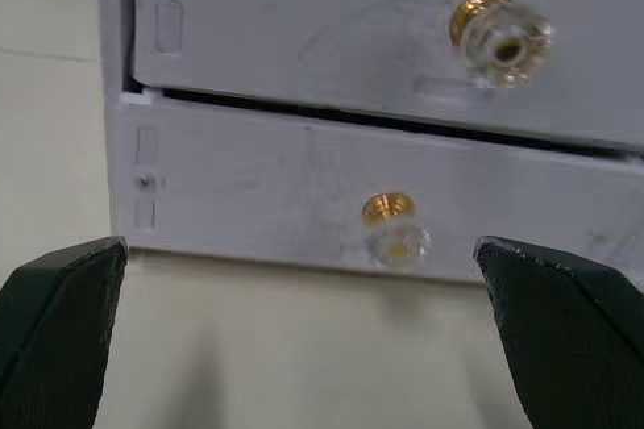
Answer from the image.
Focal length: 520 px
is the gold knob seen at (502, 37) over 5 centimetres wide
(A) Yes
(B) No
B
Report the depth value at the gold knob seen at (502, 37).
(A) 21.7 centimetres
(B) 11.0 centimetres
B
